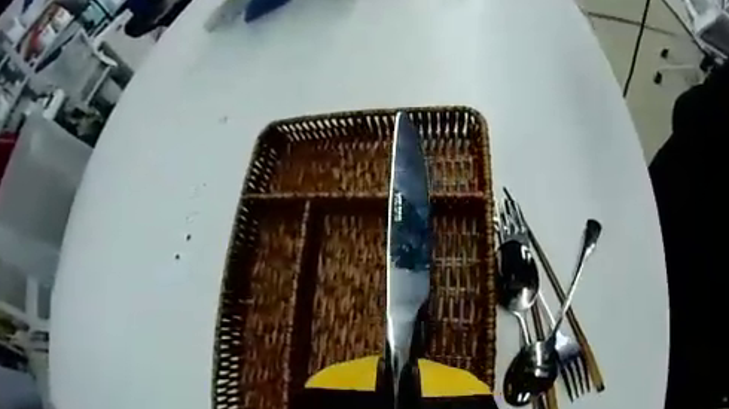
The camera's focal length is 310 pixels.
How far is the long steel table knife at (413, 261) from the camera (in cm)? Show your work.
Actual span ≈ 1.8 cm
Edges: (387, 261), (430, 262)
Apparent span = √((430 - 387)² + (262 - 261)²) = 43 px
Depth = focal length · actual span / apparent span = 310 · 1.8 / 43 = 13.0 cm
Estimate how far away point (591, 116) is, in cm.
33.6
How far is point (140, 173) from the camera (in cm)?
44.8
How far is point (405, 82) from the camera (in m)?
0.402
